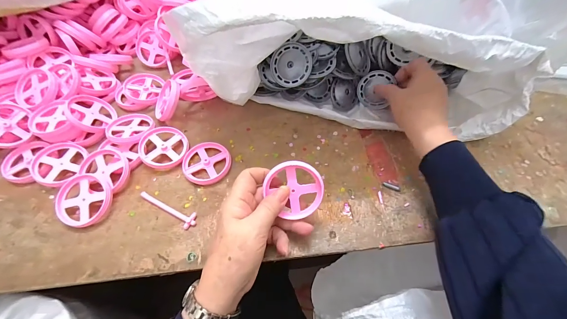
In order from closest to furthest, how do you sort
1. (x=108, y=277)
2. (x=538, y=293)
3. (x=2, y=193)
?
(x=538, y=293), (x=108, y=277), (x=2, y=193)

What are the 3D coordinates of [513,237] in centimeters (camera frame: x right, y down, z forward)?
(19.3, 6.5, 21.7)

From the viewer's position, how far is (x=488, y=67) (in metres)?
0.282

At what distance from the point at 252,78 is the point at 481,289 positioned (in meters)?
0.331

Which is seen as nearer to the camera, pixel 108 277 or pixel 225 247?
pixel 225 247

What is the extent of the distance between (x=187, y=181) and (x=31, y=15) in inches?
16.28

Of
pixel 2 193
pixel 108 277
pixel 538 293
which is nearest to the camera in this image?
pixel 538 293

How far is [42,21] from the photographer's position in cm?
44.3

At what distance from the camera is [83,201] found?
320mm

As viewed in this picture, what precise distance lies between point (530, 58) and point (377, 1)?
184 millimetres

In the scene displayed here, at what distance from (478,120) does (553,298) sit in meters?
0.241

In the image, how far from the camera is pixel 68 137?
0.379m

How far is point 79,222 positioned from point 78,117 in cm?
16.0

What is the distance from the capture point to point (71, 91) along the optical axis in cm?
39.5

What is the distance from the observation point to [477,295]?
0.716 ft

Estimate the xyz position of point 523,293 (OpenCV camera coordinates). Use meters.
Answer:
(0.186, 0.104, 0.201)

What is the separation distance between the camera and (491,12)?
332 millimetres

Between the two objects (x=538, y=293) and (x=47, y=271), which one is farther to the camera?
(x=47, y=271)

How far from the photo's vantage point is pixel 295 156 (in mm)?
370

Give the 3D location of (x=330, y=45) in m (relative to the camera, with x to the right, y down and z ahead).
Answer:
(0.067, -0.163, 0.369)

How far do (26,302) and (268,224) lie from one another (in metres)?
0.317

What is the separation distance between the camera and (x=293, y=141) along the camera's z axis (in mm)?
385

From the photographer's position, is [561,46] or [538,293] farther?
[561,46]
